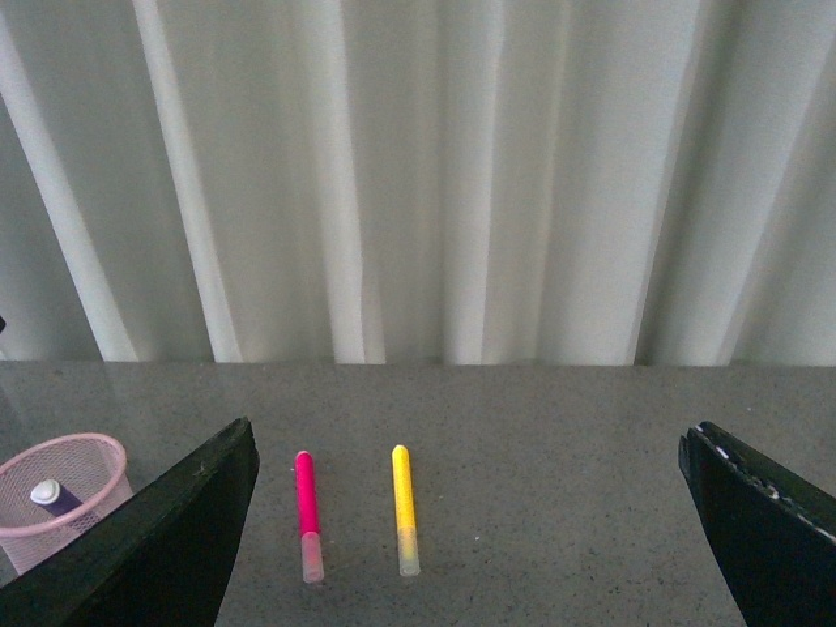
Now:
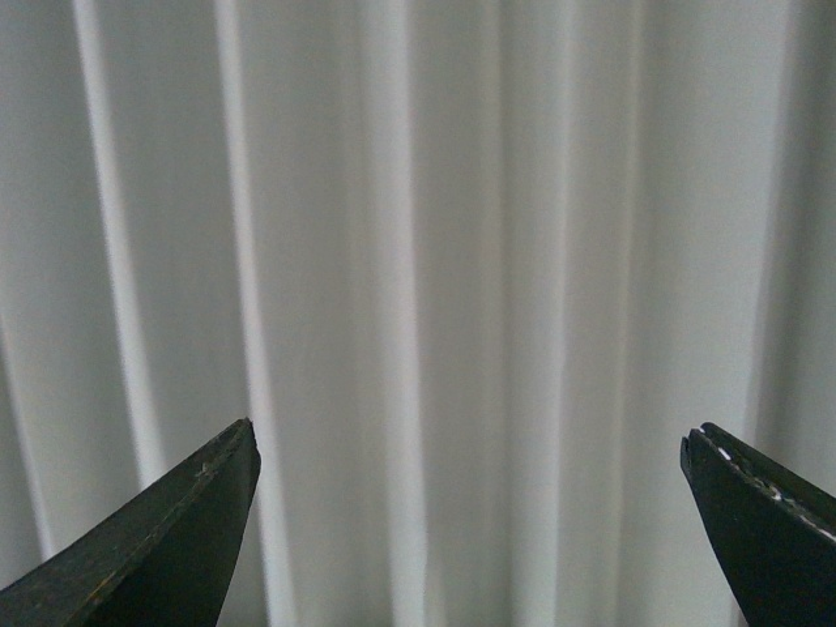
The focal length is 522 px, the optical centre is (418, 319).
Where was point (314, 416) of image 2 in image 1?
[232, 100]
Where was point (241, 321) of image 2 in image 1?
out of view
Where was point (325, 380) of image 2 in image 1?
[241, 55]
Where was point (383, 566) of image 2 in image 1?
[318, 271]
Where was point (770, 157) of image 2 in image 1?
out of view
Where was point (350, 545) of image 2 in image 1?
[284, 253]
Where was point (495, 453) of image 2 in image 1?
[429, 145]
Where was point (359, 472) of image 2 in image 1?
[288, 171]
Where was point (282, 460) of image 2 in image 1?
[202, 152]
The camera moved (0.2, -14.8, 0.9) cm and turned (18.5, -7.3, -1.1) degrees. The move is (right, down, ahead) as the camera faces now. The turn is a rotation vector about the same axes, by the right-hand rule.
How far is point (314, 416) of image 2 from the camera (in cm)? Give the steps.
Same point in image 1: (232, 100)
Lens distortion: small
Without the rotation = (232, 100) rotated by (-18.5, 7.3, 1.1) degrees = (318, 282)
Disparity in y = 282 - 416 = -134 px
Pixels from centre = 282 - 319 = -37 px
Depth = (focal length × move down - pixels from centre × move ahead) / disparity = (522 × (-14.8) - (-37) × 0.9) / (-134) = (-7725.6 - (-33.3)) / (-134) = -7692.3 / (-134) = 57.4 cm
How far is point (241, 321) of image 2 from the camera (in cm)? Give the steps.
Same point in image 1: out of view, so can't triangulate
Depth ≈ 54.3 cm
